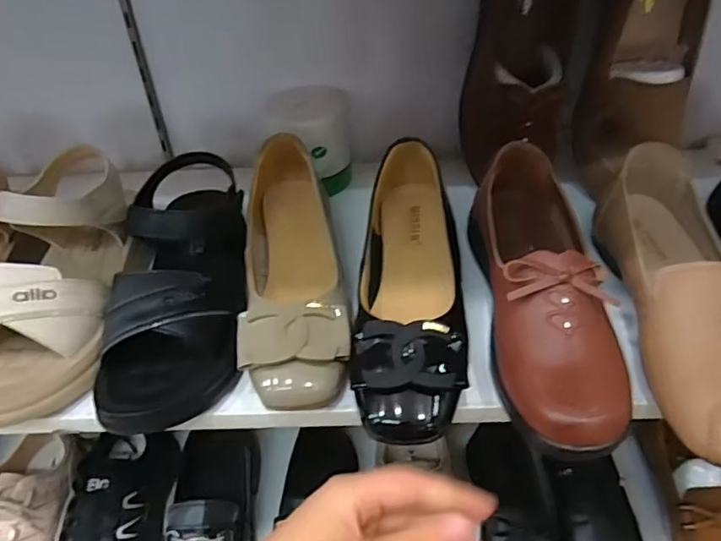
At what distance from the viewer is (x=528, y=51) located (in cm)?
47.3

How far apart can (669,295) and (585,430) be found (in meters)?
0.108

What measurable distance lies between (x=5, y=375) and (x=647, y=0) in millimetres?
554

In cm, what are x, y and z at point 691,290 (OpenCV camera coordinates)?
(20.5, 1.2, 35.0)

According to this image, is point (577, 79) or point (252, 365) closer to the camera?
point (252, 365)

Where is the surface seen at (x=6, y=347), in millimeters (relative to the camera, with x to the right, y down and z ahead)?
(-248, 54, 396)

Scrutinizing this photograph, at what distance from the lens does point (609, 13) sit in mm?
450

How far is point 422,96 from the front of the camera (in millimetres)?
556

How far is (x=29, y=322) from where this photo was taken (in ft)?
1.207

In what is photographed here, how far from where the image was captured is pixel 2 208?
39.8cm

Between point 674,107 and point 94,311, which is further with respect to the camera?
point 674,107

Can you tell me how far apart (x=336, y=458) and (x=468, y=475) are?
164 mm

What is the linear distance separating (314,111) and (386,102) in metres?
0.079

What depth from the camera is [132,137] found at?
60.5cm

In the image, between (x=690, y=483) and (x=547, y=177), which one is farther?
(x=690, y=483)

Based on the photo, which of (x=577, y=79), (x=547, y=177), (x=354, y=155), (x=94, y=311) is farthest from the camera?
(x=354, y=155)

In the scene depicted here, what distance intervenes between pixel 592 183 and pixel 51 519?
0.642 meters

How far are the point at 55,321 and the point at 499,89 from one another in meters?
0.366

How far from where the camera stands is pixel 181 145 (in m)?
0.590

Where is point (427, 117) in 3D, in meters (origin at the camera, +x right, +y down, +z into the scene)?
(0.067, -0.152, 0.563)

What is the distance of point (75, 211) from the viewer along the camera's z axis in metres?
0.422

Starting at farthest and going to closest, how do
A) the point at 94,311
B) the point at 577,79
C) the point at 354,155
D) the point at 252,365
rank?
the point at 354,155 > the point at 577,79 > the point at 94,311 > the point at 252,365

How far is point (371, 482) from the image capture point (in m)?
0.270
